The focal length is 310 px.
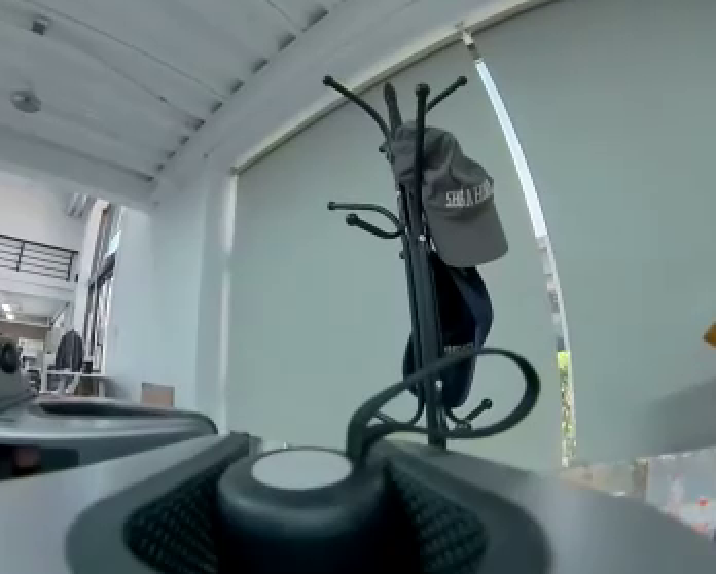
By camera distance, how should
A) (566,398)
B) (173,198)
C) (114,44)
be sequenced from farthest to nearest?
(173,198) → (114,44) → (566,398)

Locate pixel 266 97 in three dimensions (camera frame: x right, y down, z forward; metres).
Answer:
(-0.513, -1.117, 1.612)

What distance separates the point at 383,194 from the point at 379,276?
1.213 feet

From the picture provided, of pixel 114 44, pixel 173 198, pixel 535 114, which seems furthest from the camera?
pixel 173 198

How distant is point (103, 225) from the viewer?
176.20 inches

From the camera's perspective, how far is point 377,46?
1330mm

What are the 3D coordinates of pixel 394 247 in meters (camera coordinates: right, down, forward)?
(0.147, -0.159, 1.262)

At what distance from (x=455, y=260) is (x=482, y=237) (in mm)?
55

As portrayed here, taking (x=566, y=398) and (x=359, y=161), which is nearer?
(x=566, y=398)

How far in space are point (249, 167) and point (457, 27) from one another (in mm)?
1493

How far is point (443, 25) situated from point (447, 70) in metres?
0.23

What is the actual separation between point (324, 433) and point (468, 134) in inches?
54.40

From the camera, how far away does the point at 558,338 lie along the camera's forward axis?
0.89 meters

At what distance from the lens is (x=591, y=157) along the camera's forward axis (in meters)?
0.91

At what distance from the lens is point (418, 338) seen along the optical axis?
0.51 m

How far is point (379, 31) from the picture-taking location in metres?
1.27

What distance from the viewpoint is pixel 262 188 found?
1.85 m

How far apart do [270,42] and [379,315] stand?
1.65 metres

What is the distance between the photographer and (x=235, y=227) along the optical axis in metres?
1.93

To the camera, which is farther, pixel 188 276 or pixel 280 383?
pixel 188 276

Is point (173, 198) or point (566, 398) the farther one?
point (173, 198)

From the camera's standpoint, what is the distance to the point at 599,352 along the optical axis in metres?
0.82

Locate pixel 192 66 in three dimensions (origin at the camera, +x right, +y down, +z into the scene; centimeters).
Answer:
(-96.7, -135.3, 149.9)
